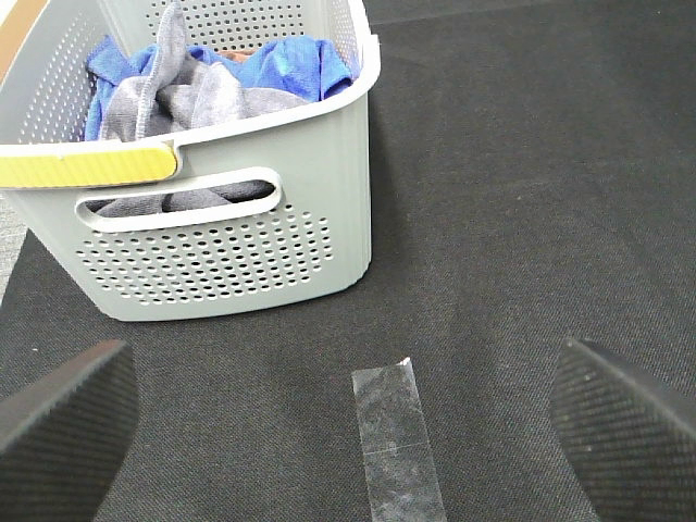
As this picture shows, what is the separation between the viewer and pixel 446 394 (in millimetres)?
379

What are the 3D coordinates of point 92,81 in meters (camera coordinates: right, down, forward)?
(-0.242, -0.149, 0.518)

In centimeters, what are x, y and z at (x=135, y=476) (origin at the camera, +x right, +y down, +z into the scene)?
(-13.9, 15.9, 35.9)

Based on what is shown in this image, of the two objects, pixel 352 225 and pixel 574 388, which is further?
pixel 352 225

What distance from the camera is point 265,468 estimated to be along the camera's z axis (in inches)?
14.03

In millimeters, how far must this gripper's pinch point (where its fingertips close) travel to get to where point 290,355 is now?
296

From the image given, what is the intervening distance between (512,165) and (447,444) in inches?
11.10

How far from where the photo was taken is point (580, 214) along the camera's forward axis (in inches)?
18.76

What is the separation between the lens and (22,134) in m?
0.399

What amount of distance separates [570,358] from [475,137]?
1.535ft

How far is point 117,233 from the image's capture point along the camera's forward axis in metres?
0.340

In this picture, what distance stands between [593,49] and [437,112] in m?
0.218

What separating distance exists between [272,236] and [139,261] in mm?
92

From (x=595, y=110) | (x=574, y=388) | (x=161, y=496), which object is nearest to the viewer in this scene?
(x=574, y=388)

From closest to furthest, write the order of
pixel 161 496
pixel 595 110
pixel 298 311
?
pixel 161 496 < pixel 298 311 < pixel 595 110

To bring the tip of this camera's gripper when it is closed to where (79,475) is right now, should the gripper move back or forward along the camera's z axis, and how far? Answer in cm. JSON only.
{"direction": "back", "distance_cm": 2.4}

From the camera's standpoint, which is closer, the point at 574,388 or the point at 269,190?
the point at 574,388

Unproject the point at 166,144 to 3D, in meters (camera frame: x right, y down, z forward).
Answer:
(-0.093, -0.048, 0.279)

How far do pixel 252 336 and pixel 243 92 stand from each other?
20.3 cm

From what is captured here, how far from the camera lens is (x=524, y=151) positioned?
0.536 m

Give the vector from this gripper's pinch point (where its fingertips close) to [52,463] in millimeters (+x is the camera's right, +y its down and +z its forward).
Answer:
(-48, 5, -33)

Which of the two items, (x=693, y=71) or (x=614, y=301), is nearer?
(x=614, y=301)

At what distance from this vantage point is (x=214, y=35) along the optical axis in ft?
2.015

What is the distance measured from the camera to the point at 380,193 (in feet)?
1.687

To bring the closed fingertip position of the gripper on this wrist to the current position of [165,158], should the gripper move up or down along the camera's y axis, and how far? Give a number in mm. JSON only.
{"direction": "up", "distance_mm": 73}

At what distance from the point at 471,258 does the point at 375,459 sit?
0.185 metres

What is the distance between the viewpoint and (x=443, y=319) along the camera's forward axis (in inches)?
16.47
